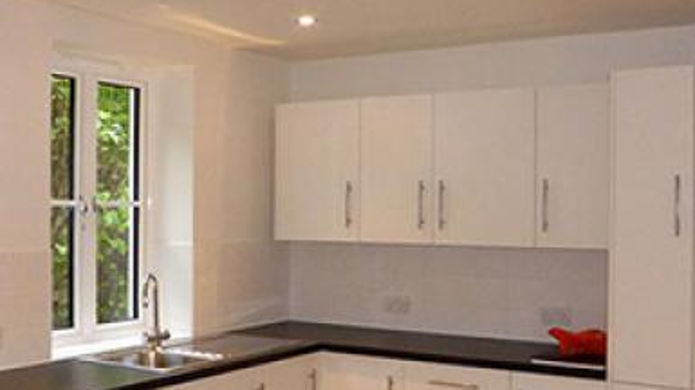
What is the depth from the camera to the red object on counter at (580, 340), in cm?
389.3
